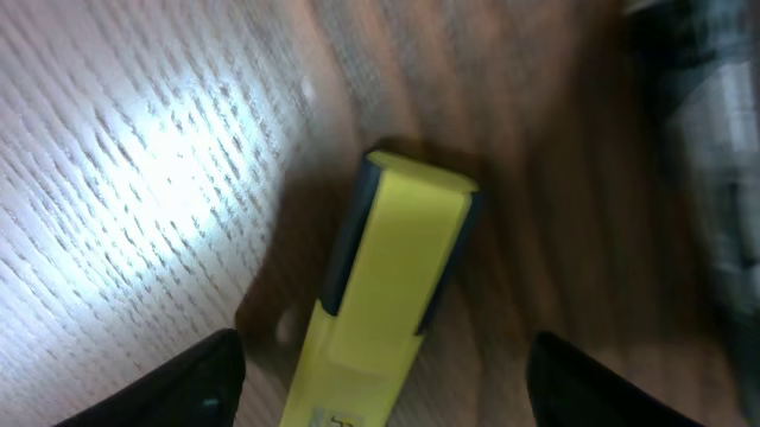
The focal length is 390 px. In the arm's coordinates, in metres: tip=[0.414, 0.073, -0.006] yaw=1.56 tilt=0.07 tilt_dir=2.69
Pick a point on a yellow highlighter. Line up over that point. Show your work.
Yellow highlighter: pixel (416, 203)
Where the gripper would land: (379, 350)
Offset right in the image ≈ 0.007 m
Offset up in the image ≈ 0.043 m
Image right, in the arm's axes = (cos(yaw), sin(yaw)) = (cos(1.56), sin(1.56)) = (0.011, 1.000)
Image up, in the arm's axes = (-sin(yaw), cos(yaw)) = (-1.000, 0.011)
Move = offset right × image right + offset up × image up = 0.007 × (0.011, 1.000) + 0.043 × (-1.000, 0.011) = (-0.043, 0.007) m
Goal = tip + move = (0.414, 0.073) + (-0.043, 0.007) = (0.371, 0.080) m
Length of the move = √((-0.043)² + 0.007²) = 0.044 m
Lined up before moving (within 0.02 m)? 0.044 ≥ 0.02, so no
